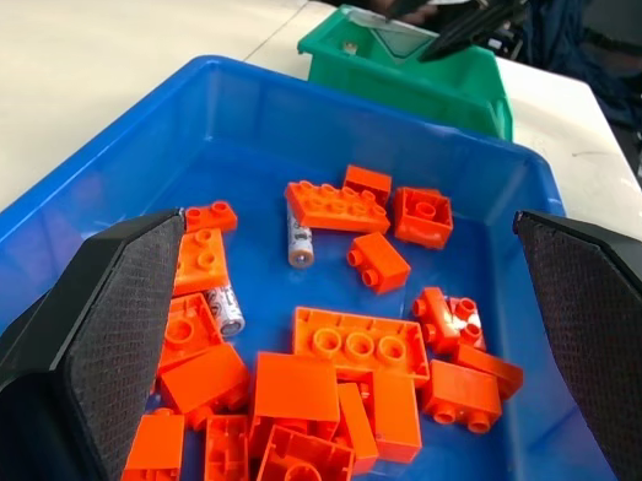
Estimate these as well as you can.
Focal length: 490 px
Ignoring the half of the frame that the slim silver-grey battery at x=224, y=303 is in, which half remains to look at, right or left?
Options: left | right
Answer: right
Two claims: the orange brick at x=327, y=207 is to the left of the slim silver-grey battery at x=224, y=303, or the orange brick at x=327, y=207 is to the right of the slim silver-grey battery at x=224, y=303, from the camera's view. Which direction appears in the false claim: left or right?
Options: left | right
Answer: left
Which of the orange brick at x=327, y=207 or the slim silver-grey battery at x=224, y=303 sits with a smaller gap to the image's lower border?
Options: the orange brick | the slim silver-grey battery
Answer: the slim silver-grey battery
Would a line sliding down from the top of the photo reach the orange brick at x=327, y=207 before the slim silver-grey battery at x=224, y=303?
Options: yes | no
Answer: yes
